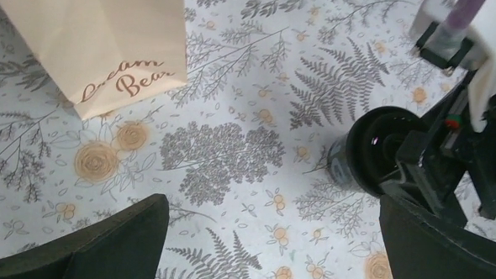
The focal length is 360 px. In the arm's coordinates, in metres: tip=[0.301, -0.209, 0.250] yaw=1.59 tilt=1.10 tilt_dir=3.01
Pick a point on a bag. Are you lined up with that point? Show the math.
Bag: pixel (89, 0)
Where the gripper would land if lowered straight down: (211, 214)
Gap right in the picture ≈ -0.100 m
Gap up in the picture ≈ 0.128 m
Picture right, in the arm's axes = (cos(yaw), sin(yaw)) = (cos(1.59), sin(1.59)) = (-0.019, 1.000)
Picture up, in the arm's axes = (-sin(yaw), cos(yaw)) = (-1.000, -0.019)
Move = gap right * picture right + gap up * picture up = -0.100 * (-0.019, 1.000) + 0.128 * (-1.000, -0.019) = (-0.126, -0.102) m
Goal = tip + move = (0.301, -0.209) + (-0.126, -0.102) = (0.175, -0.311) m
Distance to move = sqrt((-0.126)^2 + (-0.102)^2) = 0.162 m
Lined up (within 0.02 m)? 0.162 >= 0.02, so no
